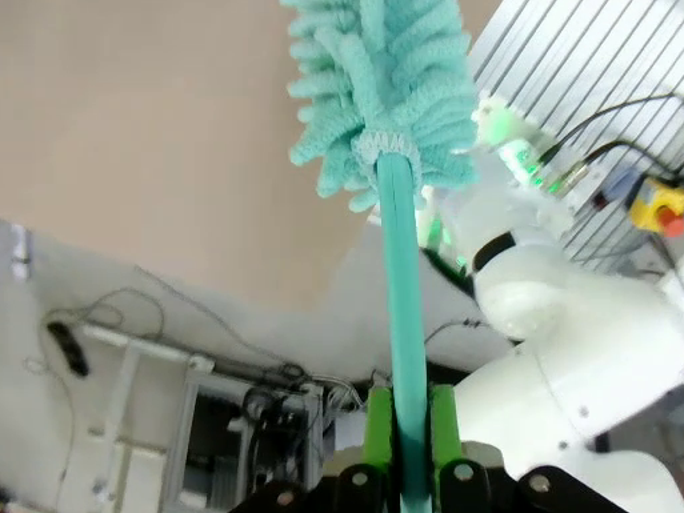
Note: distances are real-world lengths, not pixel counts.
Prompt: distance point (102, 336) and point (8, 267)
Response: 1.7 feet

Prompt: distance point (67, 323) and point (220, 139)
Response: 6.0 feet

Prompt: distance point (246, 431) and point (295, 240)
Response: 4.8 feet

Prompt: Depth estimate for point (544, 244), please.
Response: 1.6 feet

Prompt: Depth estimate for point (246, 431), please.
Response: 5.9 feet

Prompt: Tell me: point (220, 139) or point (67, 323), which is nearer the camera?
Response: point (220, 139)

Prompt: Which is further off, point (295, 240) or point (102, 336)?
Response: point (102, 336)

